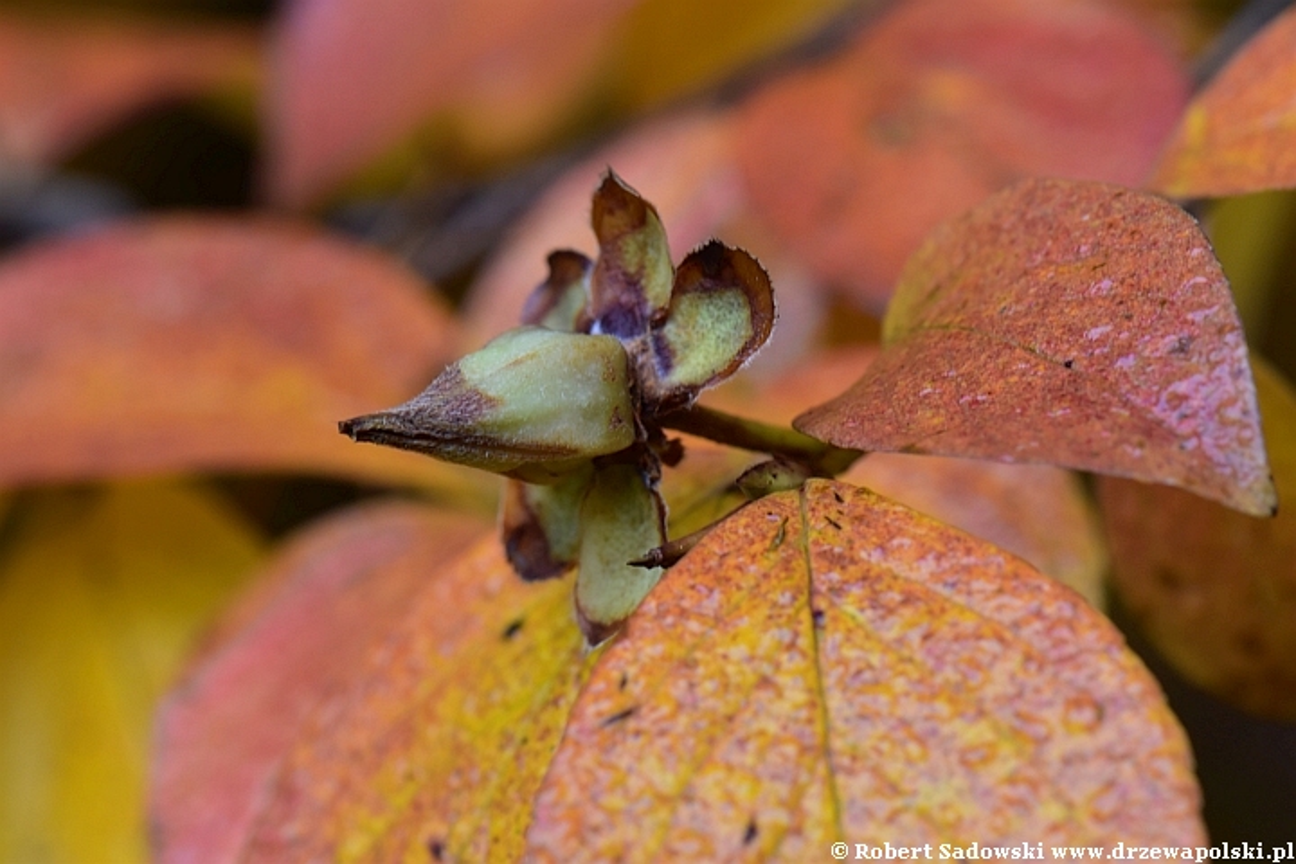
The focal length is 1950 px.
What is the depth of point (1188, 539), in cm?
17.0
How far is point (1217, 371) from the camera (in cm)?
11.1
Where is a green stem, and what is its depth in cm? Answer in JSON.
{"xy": [762, 438], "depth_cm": 13.6}
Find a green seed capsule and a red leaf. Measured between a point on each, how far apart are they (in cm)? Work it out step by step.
Green seed capsule: pixel (519, 407), depth: about 12.2 cm
Red leaf: pixel (1066, 346), depth: about 11.8 cm
Offset in the image plane: about 3.4 cm
Depth offset = 12.2 - 11.8 = 0.4 cm
Straight-line distance = sqrt(offset in the image plane^2 + depth offset^2) = sqrt(3.4^2 + 0.4^2) = 3.4 cm
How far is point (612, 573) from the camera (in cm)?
13.3
